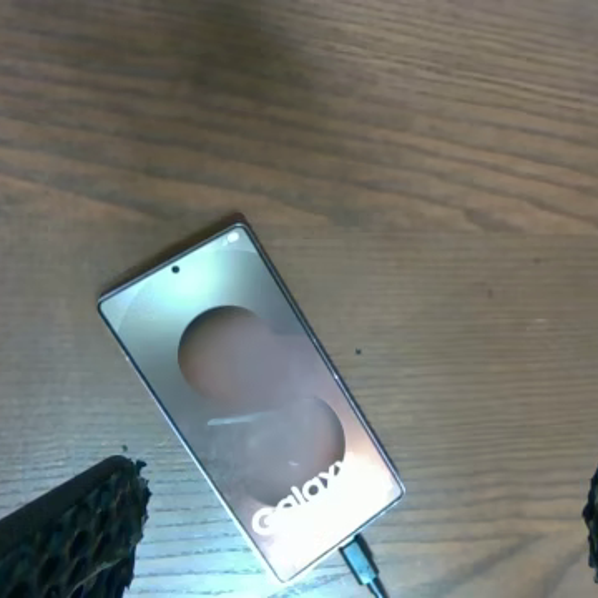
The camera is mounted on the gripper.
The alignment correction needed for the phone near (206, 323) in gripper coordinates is 78 mm left and 51 mm down.
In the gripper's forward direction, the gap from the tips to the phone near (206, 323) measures 155 mm.
